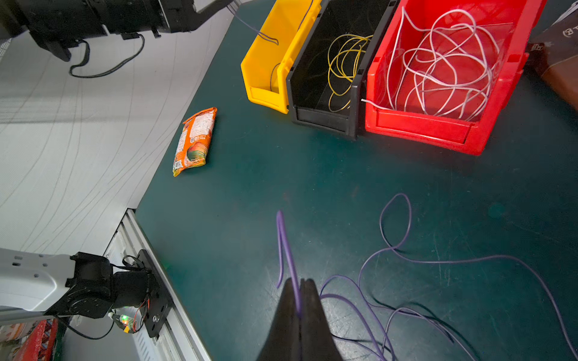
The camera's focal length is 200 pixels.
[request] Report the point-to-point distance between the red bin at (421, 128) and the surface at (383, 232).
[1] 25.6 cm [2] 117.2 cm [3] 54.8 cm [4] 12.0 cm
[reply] 4
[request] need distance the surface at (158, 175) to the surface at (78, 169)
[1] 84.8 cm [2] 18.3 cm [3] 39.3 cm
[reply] 2
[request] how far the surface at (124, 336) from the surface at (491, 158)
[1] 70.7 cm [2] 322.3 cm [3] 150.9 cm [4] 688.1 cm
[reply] 1
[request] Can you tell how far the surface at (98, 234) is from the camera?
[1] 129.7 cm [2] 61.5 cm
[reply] 2
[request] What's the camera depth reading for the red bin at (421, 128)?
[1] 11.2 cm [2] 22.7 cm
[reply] 2
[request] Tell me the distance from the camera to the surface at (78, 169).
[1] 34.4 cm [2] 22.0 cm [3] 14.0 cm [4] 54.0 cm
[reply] 4
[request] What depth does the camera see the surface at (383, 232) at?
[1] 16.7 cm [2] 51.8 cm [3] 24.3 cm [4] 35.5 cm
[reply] 3
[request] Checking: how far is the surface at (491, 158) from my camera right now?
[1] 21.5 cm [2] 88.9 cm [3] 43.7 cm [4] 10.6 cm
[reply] 1
